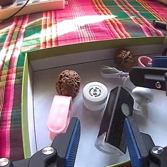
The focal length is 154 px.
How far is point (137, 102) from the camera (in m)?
0.173
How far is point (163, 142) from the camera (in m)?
0.149
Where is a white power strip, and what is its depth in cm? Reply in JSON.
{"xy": [42, 5], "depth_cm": 31.1}
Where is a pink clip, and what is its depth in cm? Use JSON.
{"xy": [58, 115], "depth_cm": 13.4}
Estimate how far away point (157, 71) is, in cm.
12.1
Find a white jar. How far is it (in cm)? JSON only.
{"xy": [95, 93], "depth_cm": 15.9}
